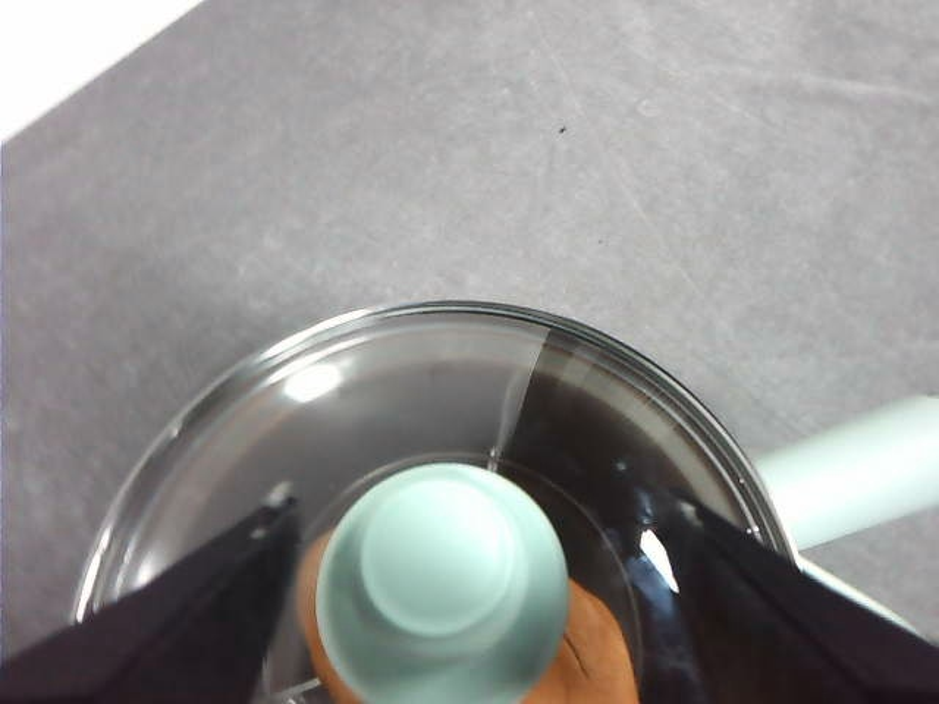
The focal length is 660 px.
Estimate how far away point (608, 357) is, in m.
0.181
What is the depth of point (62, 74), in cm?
42.7
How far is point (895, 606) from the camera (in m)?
0.283
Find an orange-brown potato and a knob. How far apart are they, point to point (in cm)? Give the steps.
Orange-brown potato: at (592, 656), depth: about 14.7 cm
Knob: at (439, 580), depth: about 10.7 cm
Gap across the image: about 4.3 cm
Depth gap = 14.7 - 10.7 = 4.0 cm
Total distance = sqrt(gap across the image^2 + depth gap^2) = sqrt(4.3^2 + 4.0^2) = 5.9 cm
